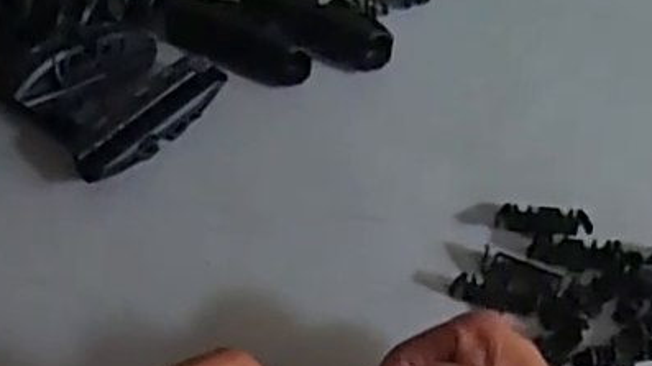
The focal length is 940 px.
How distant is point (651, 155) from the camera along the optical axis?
0.381 metres

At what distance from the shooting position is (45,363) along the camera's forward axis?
360mm

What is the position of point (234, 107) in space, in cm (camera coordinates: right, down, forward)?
(-3.9, -3.1, 39.7)

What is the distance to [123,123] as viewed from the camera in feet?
1.250

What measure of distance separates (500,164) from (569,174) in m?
0.027

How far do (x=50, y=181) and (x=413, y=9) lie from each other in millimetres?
174

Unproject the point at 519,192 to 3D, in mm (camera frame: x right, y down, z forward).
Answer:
(76, 4, 373)

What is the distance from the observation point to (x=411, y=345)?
0.991ft

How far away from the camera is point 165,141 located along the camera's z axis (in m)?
0.394

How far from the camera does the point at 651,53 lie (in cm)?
41.0

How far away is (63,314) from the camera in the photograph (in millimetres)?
370

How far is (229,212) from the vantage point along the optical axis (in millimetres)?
397

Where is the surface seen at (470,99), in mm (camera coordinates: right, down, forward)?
(59, -34, 390)

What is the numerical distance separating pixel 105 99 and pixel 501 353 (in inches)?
7.72

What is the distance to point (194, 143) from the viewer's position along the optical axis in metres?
0.396

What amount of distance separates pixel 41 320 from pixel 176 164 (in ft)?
0.277

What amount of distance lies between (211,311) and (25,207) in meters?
0.091

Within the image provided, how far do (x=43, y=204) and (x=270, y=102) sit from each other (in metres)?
0.103
